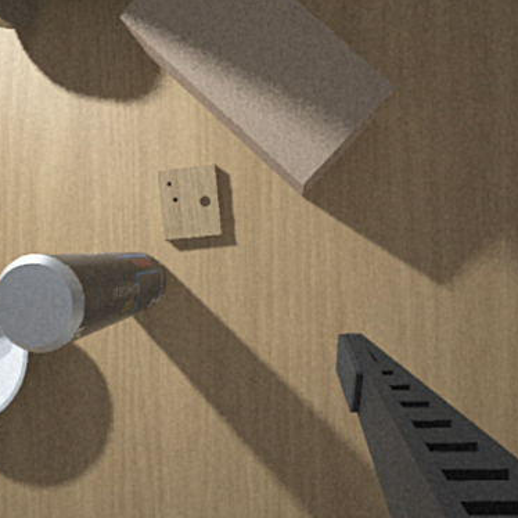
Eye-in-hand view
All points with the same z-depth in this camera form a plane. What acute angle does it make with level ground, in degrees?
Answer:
6°
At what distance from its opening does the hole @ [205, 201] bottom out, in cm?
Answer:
0.4 centimetres
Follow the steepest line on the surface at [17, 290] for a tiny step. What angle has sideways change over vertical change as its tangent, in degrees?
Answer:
90°
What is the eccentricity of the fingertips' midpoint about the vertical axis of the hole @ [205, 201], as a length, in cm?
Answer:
7.9 centimetres
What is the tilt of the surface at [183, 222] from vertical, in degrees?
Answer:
90°
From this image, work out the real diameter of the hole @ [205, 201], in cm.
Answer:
0.9 centimetres
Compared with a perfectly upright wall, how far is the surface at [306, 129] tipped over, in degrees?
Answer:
90°
